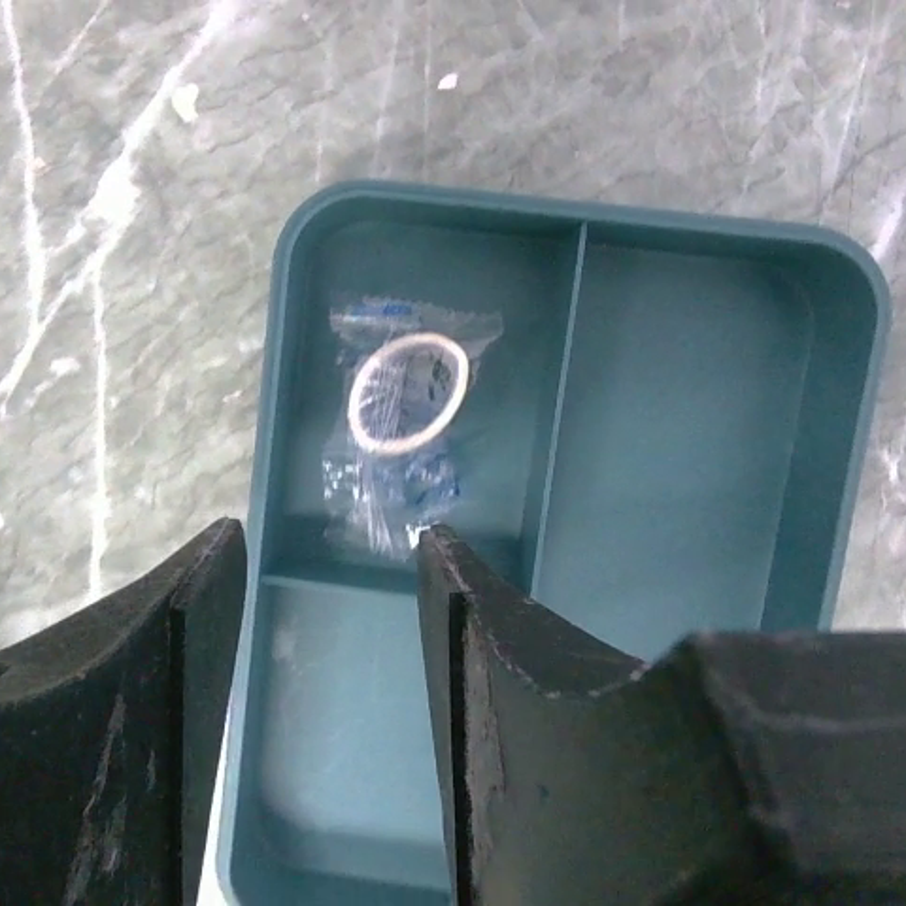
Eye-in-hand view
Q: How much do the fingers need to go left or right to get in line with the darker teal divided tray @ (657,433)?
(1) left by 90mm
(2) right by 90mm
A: (2) right by 90mm
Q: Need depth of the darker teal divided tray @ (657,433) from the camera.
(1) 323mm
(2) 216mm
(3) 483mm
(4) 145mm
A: (2) 216mm
